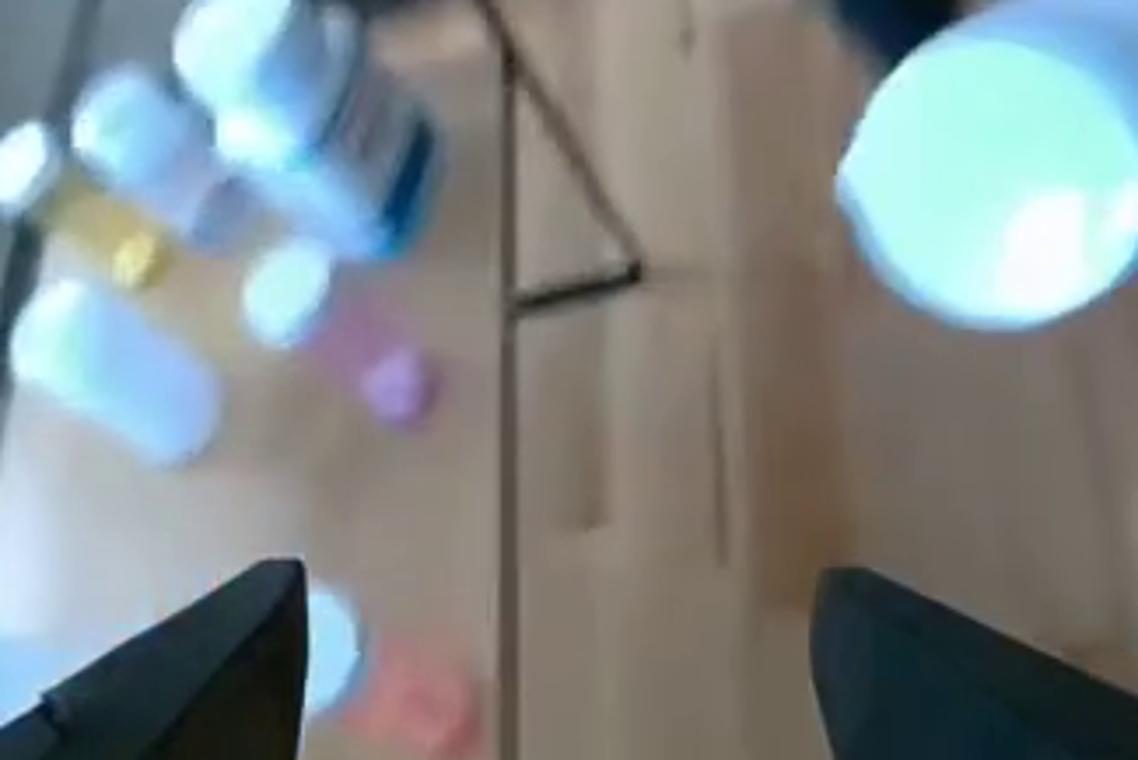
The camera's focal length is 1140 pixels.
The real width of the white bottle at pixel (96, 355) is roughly 3.4 cm.
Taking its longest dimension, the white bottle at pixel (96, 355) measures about 6.7 cm.
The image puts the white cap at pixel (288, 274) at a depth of 28.0 cm.
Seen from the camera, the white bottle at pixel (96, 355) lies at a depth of 32.0 cm.
